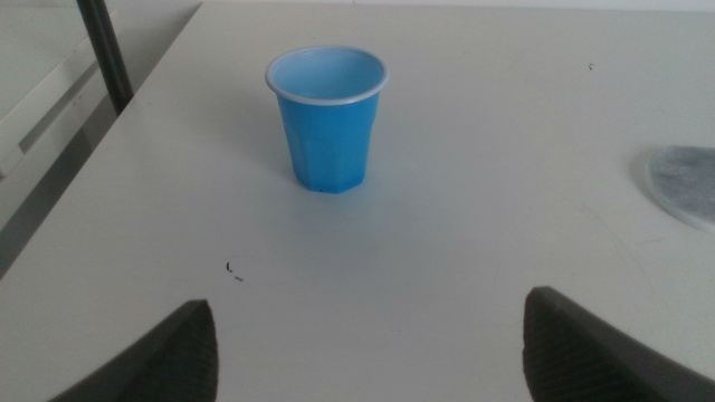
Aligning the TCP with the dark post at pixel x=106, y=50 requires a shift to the left.
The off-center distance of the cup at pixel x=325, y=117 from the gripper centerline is 2.2 centimetres to the left.
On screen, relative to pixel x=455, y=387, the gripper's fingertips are higher.
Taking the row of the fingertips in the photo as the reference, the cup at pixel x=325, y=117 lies above it.
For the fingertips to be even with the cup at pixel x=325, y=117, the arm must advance 19.2 centimetres.
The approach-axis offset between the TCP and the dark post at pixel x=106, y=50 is 32.3 centimetres.
